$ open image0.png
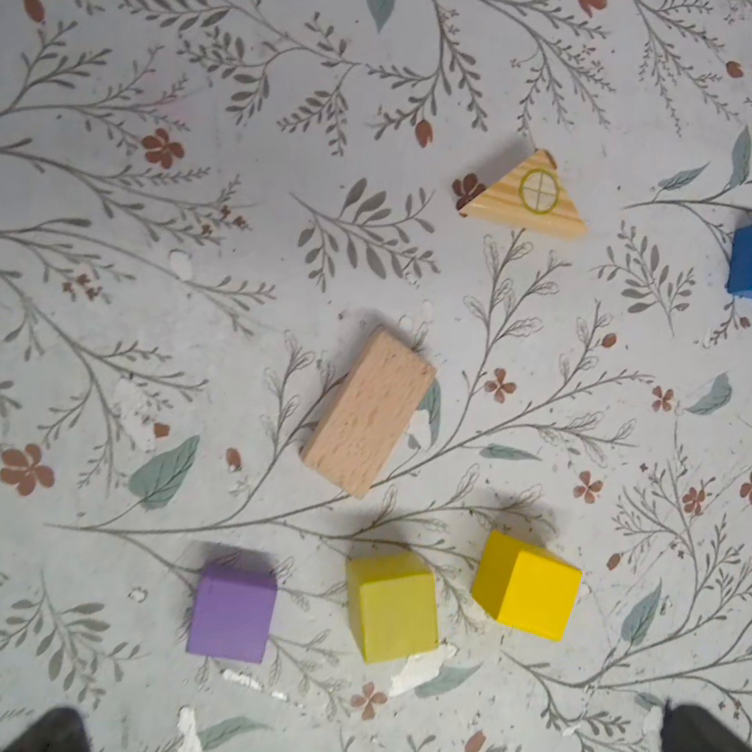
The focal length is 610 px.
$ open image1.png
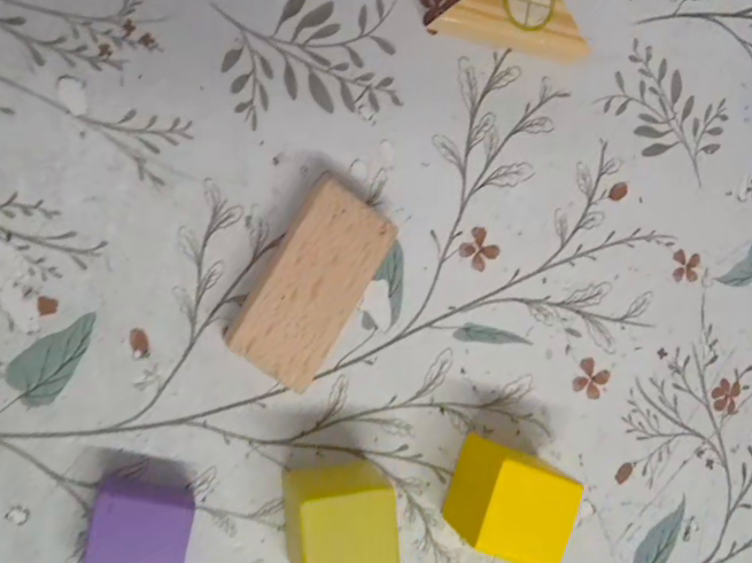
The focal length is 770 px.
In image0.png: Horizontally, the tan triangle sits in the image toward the right.
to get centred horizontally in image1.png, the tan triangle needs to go left.
